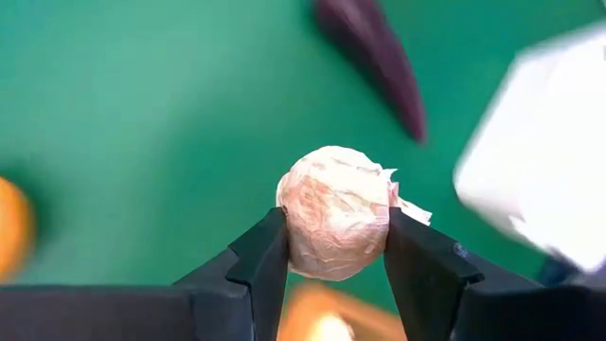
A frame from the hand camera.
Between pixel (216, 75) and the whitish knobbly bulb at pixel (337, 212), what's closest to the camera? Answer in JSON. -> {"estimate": "whitish knobbly bulb at pixel (337, 212)"}
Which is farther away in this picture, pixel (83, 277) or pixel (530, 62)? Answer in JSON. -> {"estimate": "pixel (530, 62)"}
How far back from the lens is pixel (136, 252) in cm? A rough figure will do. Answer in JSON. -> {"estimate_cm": 23}
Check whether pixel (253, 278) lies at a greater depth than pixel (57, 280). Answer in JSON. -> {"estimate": false}
